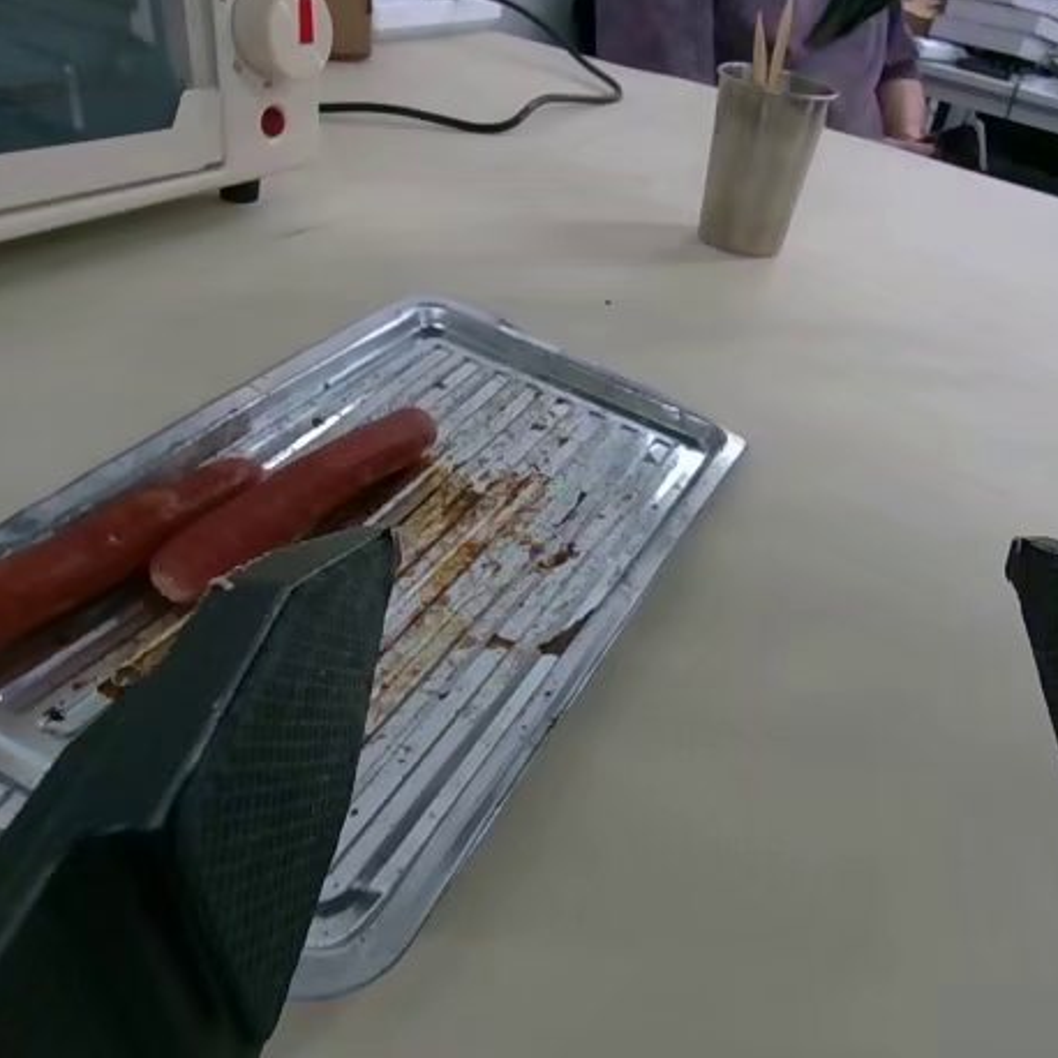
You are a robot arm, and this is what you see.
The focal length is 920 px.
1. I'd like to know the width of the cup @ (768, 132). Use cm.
Around 5.0 cm, I'd say.
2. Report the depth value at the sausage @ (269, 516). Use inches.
Looks like 9.0 in.
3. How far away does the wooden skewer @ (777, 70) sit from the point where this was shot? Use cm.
I'd estimate 45.4 cm.
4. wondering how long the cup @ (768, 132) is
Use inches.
Around 3.2 in long.
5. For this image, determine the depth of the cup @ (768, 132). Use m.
About 0.460 m from the camera.
